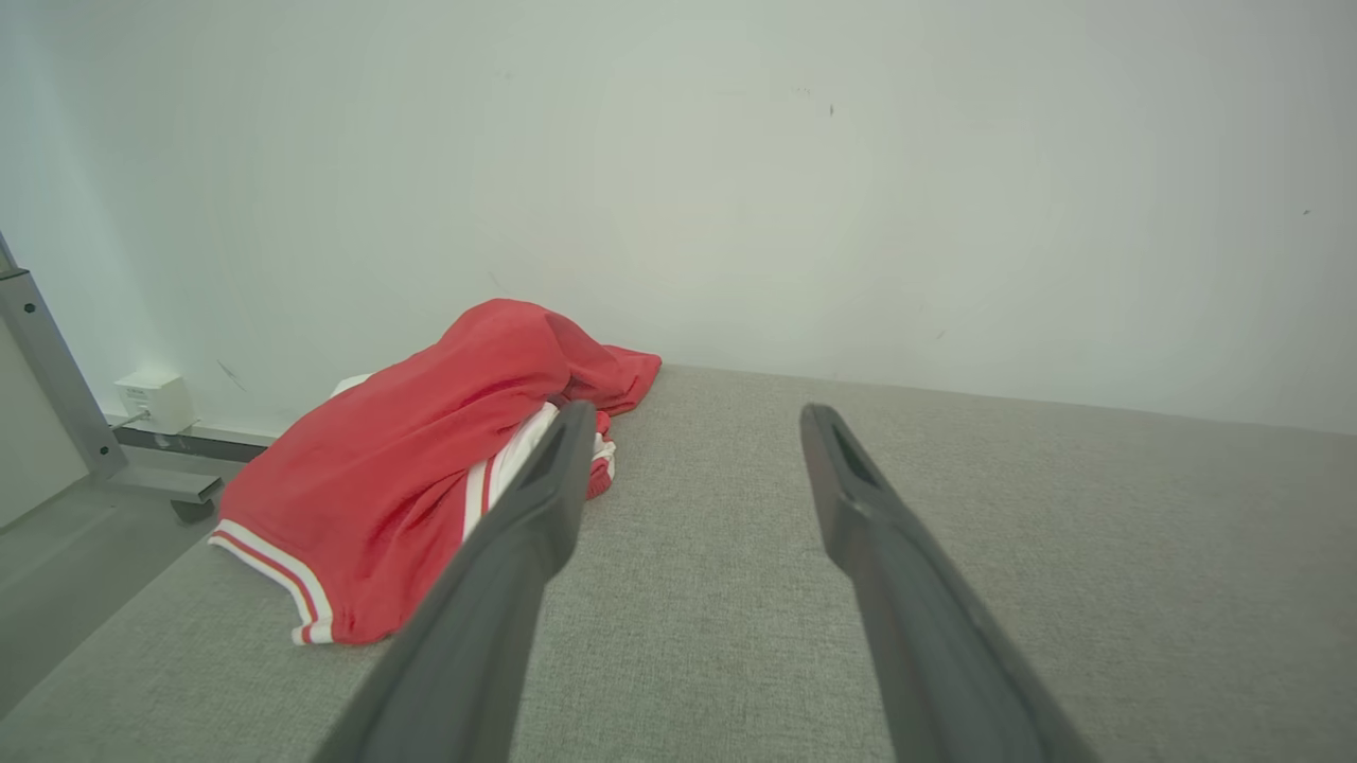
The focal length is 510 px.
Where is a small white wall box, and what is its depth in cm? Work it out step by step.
Location: (153, 390)
Edges: (127, 411), (188, 393)
Apparent span = sqrt((188 - 127)^2 + (411 - 393)^2) = 64 px
Actual span ≈ 9.8 cm
Depth = focal length * actual span / apparent span = 510 * 9.8 / 64 = 78.1 cm
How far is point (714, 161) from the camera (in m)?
0.590
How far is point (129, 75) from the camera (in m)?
0.600
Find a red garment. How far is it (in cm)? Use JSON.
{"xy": [355, 504], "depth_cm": 26.0}
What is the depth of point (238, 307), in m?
0.731
